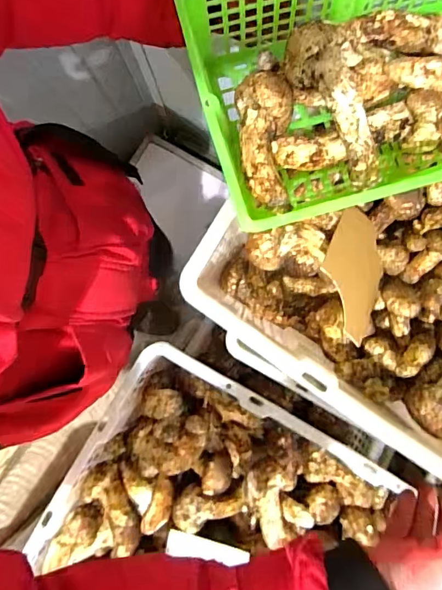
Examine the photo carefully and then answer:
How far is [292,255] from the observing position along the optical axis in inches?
20.26

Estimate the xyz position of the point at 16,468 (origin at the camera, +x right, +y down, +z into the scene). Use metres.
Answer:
(-0.397, 0.315, 0.982)

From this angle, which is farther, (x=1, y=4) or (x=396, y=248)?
(x=396, y=248)

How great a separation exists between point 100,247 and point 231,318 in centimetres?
17.4

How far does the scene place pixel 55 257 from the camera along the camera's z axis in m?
0.448

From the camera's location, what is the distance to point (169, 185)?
1389 mm

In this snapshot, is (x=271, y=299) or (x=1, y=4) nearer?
(x=1, y=4)

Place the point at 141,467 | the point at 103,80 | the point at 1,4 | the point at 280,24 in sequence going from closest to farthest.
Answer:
1. the point at 1,4
2. the point at 280,24
3. the point at 141,467
4. the point at 103,80

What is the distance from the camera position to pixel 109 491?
24.41 inches

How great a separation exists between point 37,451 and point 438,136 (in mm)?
976

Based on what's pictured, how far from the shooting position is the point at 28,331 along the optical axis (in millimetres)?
441

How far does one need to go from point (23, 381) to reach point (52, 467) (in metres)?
0.617

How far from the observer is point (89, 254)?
474mm

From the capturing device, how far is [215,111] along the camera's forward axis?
1.027 ft

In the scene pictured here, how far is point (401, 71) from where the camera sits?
0.332 metres

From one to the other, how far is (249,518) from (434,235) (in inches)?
18.25

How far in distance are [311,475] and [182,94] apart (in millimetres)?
1457

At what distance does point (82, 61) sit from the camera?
3.143ft

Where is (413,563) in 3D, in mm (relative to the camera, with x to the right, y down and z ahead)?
(144, 187, 355)

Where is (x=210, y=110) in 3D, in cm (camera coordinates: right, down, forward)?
(-0.7, -14.8, 31.3)

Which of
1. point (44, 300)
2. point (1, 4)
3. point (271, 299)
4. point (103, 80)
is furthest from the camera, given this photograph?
point (103, 80)

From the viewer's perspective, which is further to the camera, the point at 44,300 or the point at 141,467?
the point at 141,467
